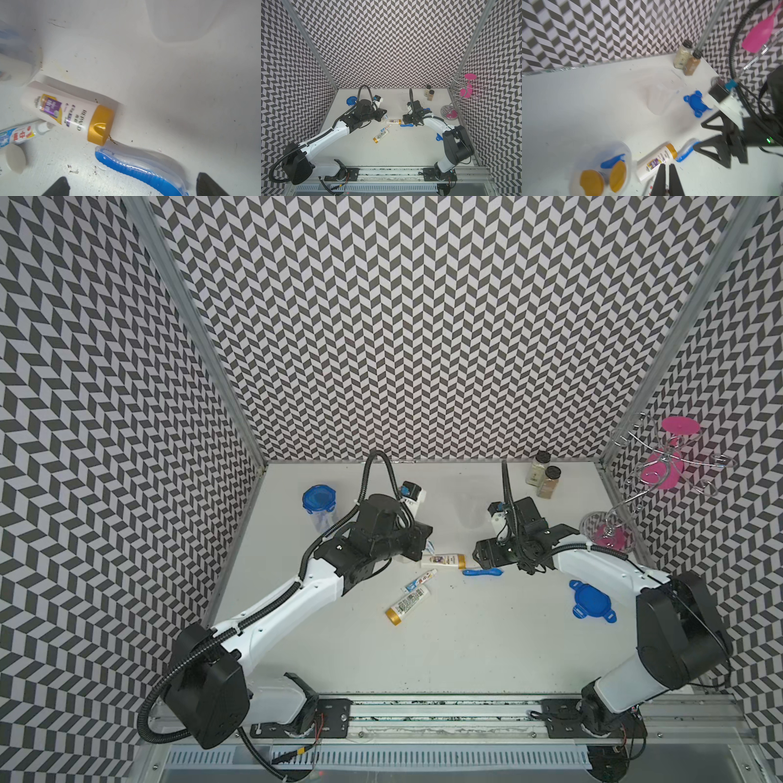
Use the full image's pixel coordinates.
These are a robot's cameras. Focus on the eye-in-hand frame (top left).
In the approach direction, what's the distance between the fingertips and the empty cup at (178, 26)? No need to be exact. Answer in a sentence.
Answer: Along the gripper's pointing direction, the empty cup at (178, 26) lies ahead of the fingertips by 14 centimetres.
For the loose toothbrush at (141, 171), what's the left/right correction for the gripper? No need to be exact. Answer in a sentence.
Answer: In the left-right direction, the loose toothbrush at (141, 171) is displaced from the claw by 2 centimetres to the right.
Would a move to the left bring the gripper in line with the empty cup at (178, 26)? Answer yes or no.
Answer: No.
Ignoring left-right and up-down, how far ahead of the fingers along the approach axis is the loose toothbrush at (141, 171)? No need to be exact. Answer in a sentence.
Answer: Along the gripper's pointing direction, the loose toothbrush at (141, 171) lies ahead of the fingertips by 5 centimetres.
